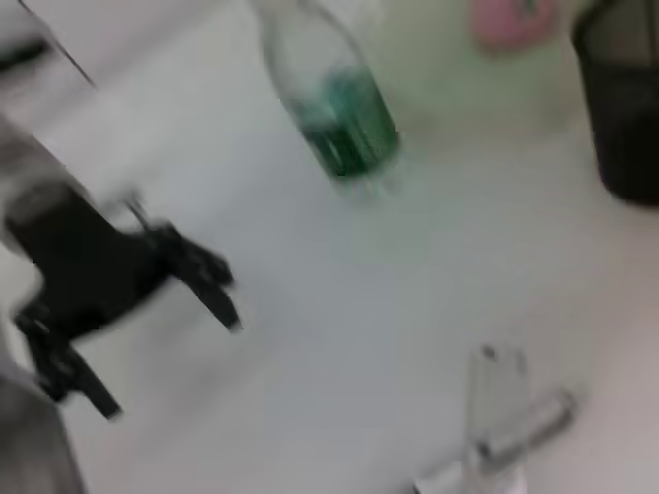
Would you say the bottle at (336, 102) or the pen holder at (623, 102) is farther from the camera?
The bottle
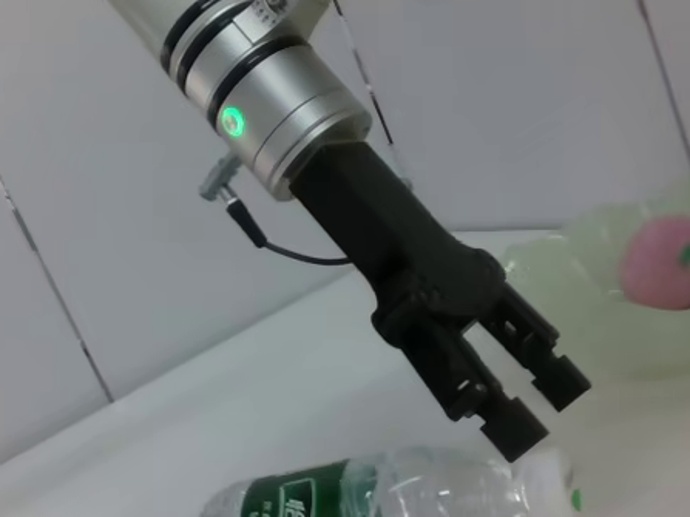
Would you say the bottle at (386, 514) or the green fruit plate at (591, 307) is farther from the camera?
The green fruit plate
